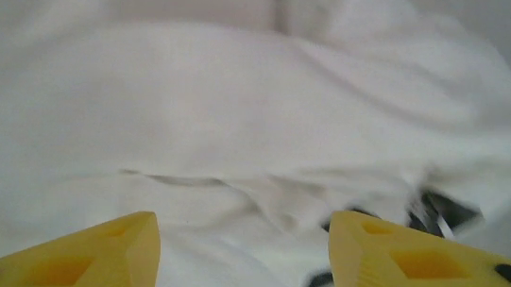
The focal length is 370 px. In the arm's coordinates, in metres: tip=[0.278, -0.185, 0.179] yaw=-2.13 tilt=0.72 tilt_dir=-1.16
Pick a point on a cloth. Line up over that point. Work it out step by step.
Cloth: pixel (219, 112)
Spot straight below the gripper: (131, 176)
Error right in the image: about 0.047 m
Error up in the image: about 0.040 m
Image right, in the arm's axes = (cos(yaw), sin(yaw)) = (cos(-2.13), sin(-2.13)) = (-0.531, -0.848)
Image up, in the arm's axes = (-sin(yaw), cos(yaw)) = (0.848, -0.531)
Move = error right * image right + error up * image up = 0.047 * (-0.531, -0.848) + 0.040 * (0.848, -0.531) = (0.009, -0.061) m
Goal = tip + move = (0.278, -0.185) + (0.009, -0.061) = (0.287, -0.246) m
Length of the move = sqrt(0.009^2 + (-0.061)^2) = 0.062 m
Lined up before moving (within 0.02 m)? 0.062 >= 0.02, so no
